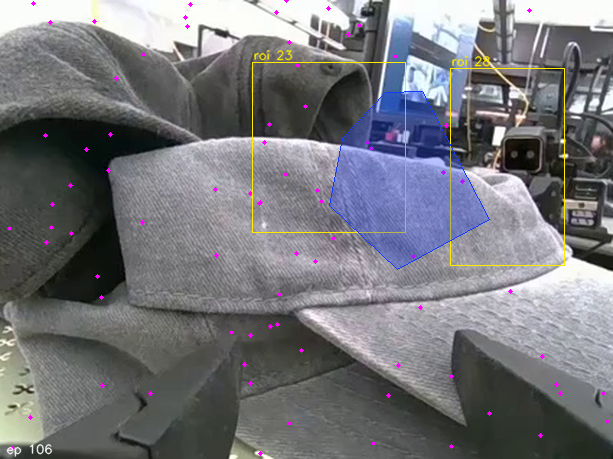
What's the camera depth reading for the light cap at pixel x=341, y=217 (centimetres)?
12.8 centimeters
